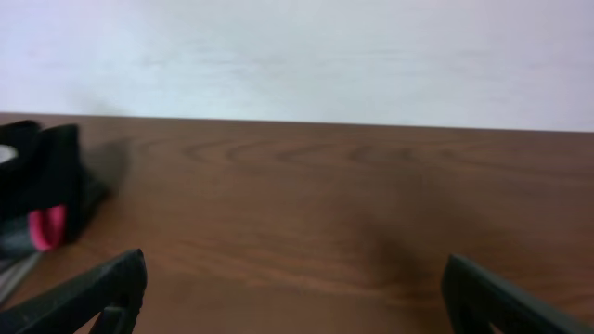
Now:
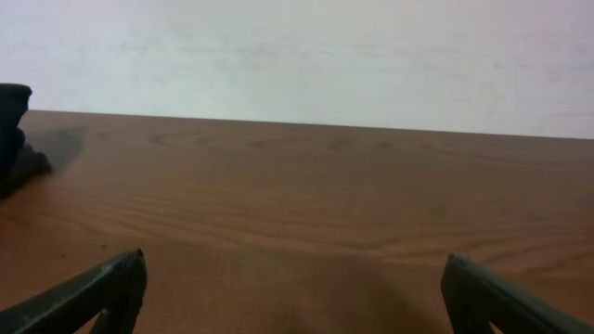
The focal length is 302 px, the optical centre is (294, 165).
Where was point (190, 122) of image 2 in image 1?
[219, 124]
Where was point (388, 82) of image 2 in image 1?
[413, 86]
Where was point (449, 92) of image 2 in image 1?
[481, 94]
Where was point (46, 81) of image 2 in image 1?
[85, 88]
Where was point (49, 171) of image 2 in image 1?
[109, 195]
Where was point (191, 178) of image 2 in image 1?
[225, 203]
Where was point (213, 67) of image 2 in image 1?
[234, 75]
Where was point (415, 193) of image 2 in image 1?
[427, 221]
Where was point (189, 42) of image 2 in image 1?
[207, 53]
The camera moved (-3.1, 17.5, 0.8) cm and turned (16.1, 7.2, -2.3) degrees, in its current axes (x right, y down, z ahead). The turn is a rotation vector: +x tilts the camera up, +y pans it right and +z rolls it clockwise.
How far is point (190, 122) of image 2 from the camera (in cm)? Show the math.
Same point in image 1: (219, 124)
Lens distortion: small
Corrected for the turn = (219, 124) rotated by (-16.1, -7.2, 2.3) degrees = (177, 206)
Parallax in y = 206 − 122 = 84 px
Pixels from centre = 206 − 165 = 41 px
Depth = (focal length × move down − pixels from centre × move ahead) / parallax = (302 × 17.5 − 41 × 0.8) / 84 = (5285 − 32.8) / 84 = 5252.2 / 84 = 62.5 cm
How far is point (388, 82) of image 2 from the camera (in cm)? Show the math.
Same point in image 1: (413, 86)
Lens distortion: small
Corrected for the turn = (413, 86) rotated by (-16.1, -7.2, 2.3) degrees = (369, 178)
Parallax in y = 178 − 82 = 96 px
Pixels from centre = 178 − 165 = 13 px
Depth = (focal length × move down − pixels from centre × move ahead) / parallax = (302 × 17.5 − 13 × 0.8) / 96 = (5285 − 10.4) / 96 = 5274.6 / 96 = 54.9 cm
